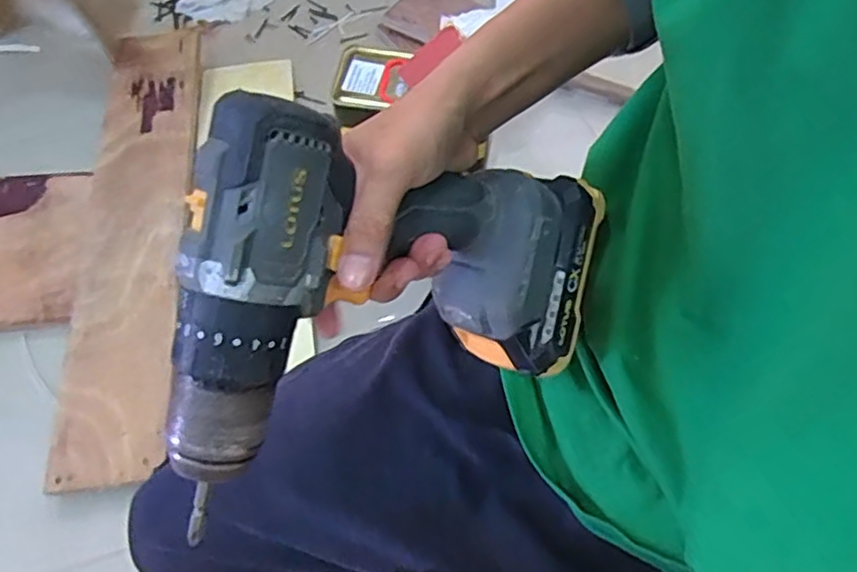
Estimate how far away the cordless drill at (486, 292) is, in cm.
34.2
